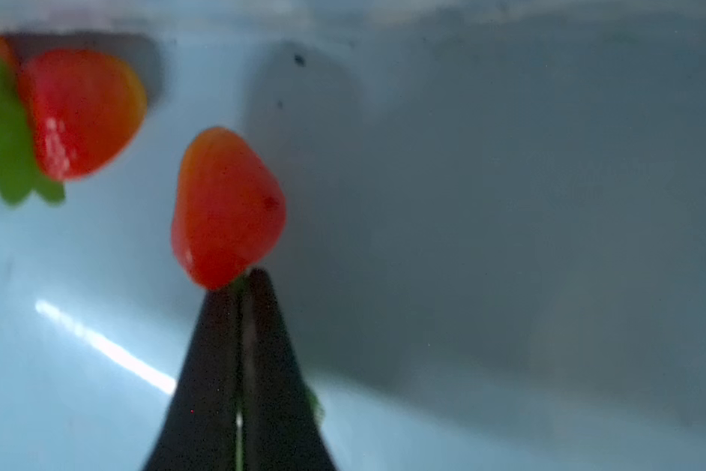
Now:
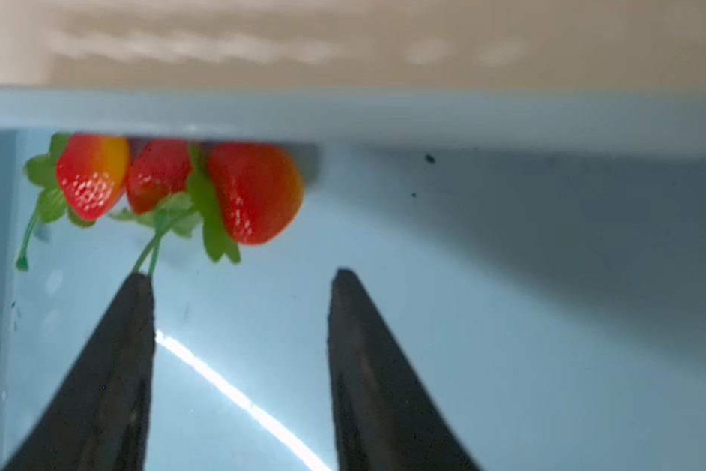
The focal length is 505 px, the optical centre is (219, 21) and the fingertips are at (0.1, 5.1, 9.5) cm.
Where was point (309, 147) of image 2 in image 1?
[149, 50]
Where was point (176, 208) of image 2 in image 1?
out of view
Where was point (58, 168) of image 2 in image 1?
out of view
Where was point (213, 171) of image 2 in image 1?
[22, 90]
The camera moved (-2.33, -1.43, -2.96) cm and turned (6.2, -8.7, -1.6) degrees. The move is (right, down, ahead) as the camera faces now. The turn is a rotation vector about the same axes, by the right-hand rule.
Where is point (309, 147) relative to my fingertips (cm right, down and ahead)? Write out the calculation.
In image 1: (149, 50)
Lens distortion: small
With the camera's turn undone = (149, 50) rotated by (-6.2, 8.7, 1.6) degrees = (224, 104)
Shift in x = 224 - 309 = -85 px
Pixels from centre = 224 - 219 = 5 px
Depth = (focal length * move right - pixels from centre * move ahead) / shift = (505 * (-2.33) - 5 * (-2.96)) / (-85) = (-1176.65 - (-14.8)) / (-85) = -1161.85 / (-85) = 13.7 cm
Right of the camera ≈ 2.5 cm
Down from the camera ≈ 3.2 cm
From the fingertips = (right, down, depth) - fingertips = (2.5, 3.2, 13.7) - (0.1, 5.1, 9.5) = (2.4, -1.9, 4.2) cm
Would closing now pinch that exact spot? no
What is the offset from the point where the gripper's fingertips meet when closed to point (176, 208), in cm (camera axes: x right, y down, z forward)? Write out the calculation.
In image 1: out of view, so can't triangulate
Estimated depth ≈ 13.4 cm
Right of the camera ≈ -1.1 cm
Down from the camera ≈ 4.7 cm
From the fingertips = (right, down, depth) - fingertips = (-1.1, 4.7, 13.4) - (0.1, 5.1, 9.5) = (-1.2, -0.4, 3.9) cm
Would closing now pinch that exact spot? no
